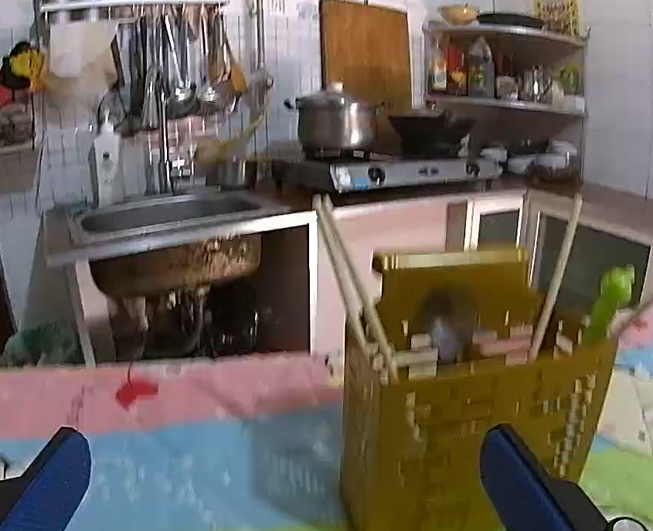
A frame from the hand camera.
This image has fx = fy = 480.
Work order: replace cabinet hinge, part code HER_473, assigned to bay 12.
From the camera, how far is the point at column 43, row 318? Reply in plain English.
Maybe 1.35 m.
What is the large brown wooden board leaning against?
The tiled wall
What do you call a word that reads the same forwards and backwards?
A palindrome
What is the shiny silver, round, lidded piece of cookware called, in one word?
Pot
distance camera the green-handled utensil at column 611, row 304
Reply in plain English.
About 0.23 m from the camera.
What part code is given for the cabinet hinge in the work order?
HER_473
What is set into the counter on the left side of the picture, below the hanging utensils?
It is a metal kitchen sink.
